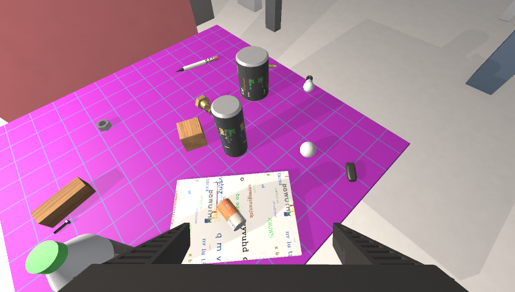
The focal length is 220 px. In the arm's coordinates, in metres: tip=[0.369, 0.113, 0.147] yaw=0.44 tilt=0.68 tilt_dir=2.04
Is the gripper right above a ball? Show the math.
Ball: at (308, 149)
Where the gripper would land if lowered vertically: (264, 266)
Offset right in the picture ≈ 0.090 m
Offset up in the picture ≈ 0.202 m
Picture right, in the arm's axes = (cos(yaw), sin(yaw)) = (cos(0.44), sin(0.44)) = (0.905, 0.426)
Picture up, in the arm's axes = (-sin(yaw), cos(yaw)) = (-0.426, 0.905)
Move = offset right * picture right + offset up * picture up = 0.090 * (0.905, 0.426) + 0.202 * (-0.426, 0.905) = (-0.005, 0.221) m
New position = tip + move = (0.369, 0.113) + (-0.005, 0.221) = (0.364, 0.334) m
Distance to move = sqrt((-0.005)^2 + 0.221^2) = 0.221 m
Lined up (within 0.02 m)? 0.221 >= 0.02, so no
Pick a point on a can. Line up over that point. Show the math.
Can: at (230, 125)
Where the gripper would land if lowered vertically: (264, 266)
Offset right in the picture ≈ -0.054 m
Offset up in the picture ≈ 0.202 m
Picture right, in the arm's axes = (cos(yaw), sin(yaw)) = (cos(0.44), sin(0.44)) = (0.905, 0.426)
Picture up, in the arm's axes = (-sin(yaw), cos(yaw)) = (-0.426, 0.905)
Move = offset right * picture right + offset up * picture up = -0.054 * (0.905, 0.426) + 0.202 * (-0.426, 0.905) = (-0.135, 0.160) m
New position = tip + move = (0.369, 0.113) + (-0.135, 0.160) = (0.234, 0.273) m
Distance to move = sqrt((-0.135)^2 + 0.160^2) = 0.209 m
Lined up to begin with (within 0.02 m)? 0.209 >= 0.02, so no
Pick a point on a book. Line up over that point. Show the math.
Book: at (254, 203)
Where the gripper would land if lowered vertically: (264, 266)
Offset right in the picture ≈ -0.018 m
Offset up in the picture ≈ 0.099 m
Picture right, in the arm's axes = (cos(yaw), sin(yaw)) = (cos(0.44), sin(0.44)) = (0.905, 0.426)
Picture up, in the arm's axes = (-sin(yaw), cos(yaw)) = (-0.426, 0.905)
Move = offset right * picture right + offset up * picture up = -0.018 * (0.905, 0.426) + 0.099 * (-0.426, 0.905) = (-0.058, 0.082) m
New position = tip + move = (0.369, 0.113) + (-0.058, 0.082) = (0.311, 0.195) m
Distance to move = sqrt((-0.058)^2 + 0.082^2) = 0.100 m
Lined up to begin with (within 0.02 m)? 0.100 >= 0.02, so no
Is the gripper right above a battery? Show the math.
Battery: at (231, 214)
Where the gripper would land if lowered vertically: (264, 266)
Offset right in the picture ≈ -0.053 m
Offset up in the picture ≈ 0.073 m
Picture right, in the arm's axes = (cos(yaw), sin(yaw)) = (cos(0.44), sin(0.44)) = (0.905, 0.426)
Picture up, in the arm's axes = (-sin(yaw), cos(yaw)) = (-0.426, 0.905)
Move = offset right * picture right + offset up * picture up = -0.053 * (0.905, 0.426) + 0.073 * (-0.426, 0.905) = (-0.079, 0.043) m
New position = tip + move = (0.369, 0.113) + (-0.079, 0.043) = (0.290, 0.156) m
Distance to move = sqrt((-0.079)^2 + 0.043^2) = 0.090 m
Lined up (within 0.02 m)? 0.090 >= 0.02, so no
